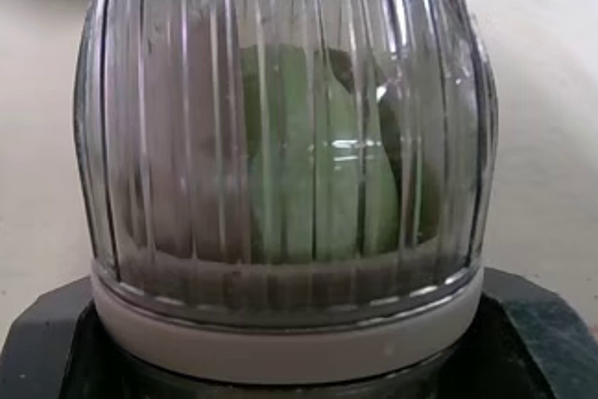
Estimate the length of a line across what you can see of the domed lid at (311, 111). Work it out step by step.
Real size ≈ 4.1 cm
Endpoints: (76, 111), (493, 111)
Size in the image = 493 − 76 = 417 px
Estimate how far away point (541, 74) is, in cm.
30.6
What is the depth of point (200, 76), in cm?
6.5
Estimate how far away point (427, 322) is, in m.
0.07
